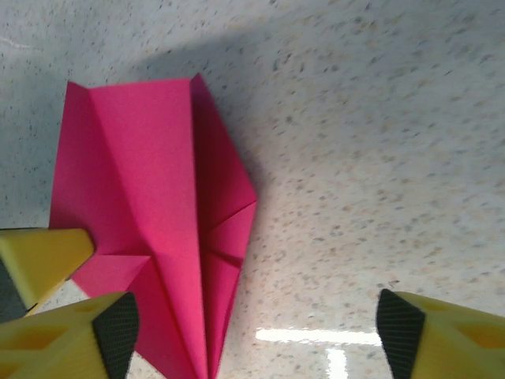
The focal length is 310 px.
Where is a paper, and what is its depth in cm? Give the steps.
Location: (151, 178)
Edge pixels: (51, 211), (249, 234)
Apparent size = √((249 − 51)² + (234 − 211)²) = 199 px
Actual size ≈ 10.6 cm
Distance = focal length × actual size / apparent size = 310 × 10.6 / 199 = 16.5 cm
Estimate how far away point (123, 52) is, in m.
0.229
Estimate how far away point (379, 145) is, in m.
0.153
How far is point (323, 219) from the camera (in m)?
0.168
